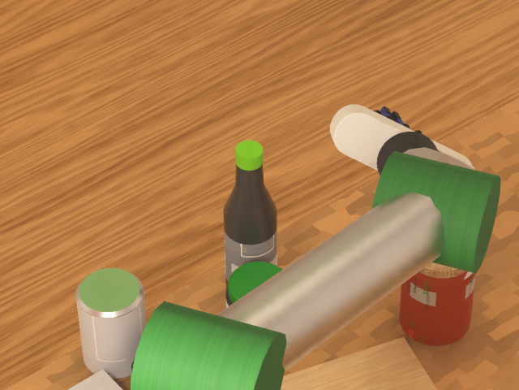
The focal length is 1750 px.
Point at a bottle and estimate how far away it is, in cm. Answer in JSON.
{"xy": [249, 213], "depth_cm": 192.9}
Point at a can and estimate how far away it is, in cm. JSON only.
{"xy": [110, 320], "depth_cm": 189.1}
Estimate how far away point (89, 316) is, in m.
1.90
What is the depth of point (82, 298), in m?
1.90
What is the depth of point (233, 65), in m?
3.32
